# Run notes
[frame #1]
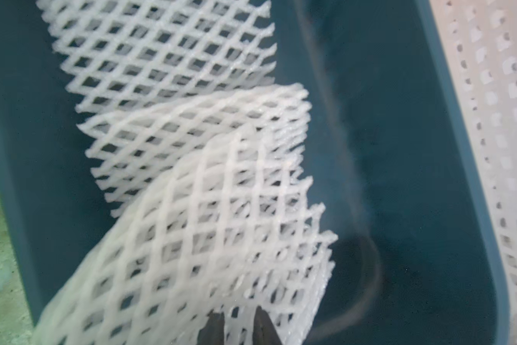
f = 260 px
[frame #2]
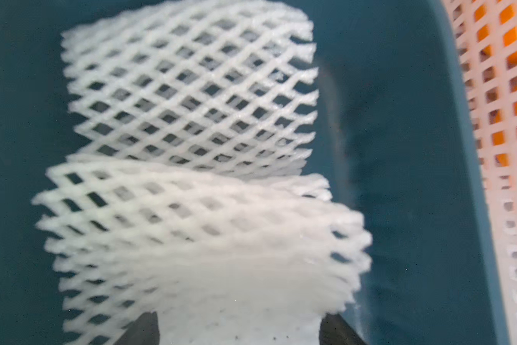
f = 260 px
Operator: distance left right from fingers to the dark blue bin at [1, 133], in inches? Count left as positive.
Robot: +2.9
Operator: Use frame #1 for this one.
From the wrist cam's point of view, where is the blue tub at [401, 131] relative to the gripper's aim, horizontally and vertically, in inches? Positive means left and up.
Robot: -2.8, +2.0
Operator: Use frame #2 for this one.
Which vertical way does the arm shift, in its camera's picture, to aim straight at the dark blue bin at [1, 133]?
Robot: up
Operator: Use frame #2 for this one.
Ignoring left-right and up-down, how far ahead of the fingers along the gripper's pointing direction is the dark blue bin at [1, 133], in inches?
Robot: 0.5
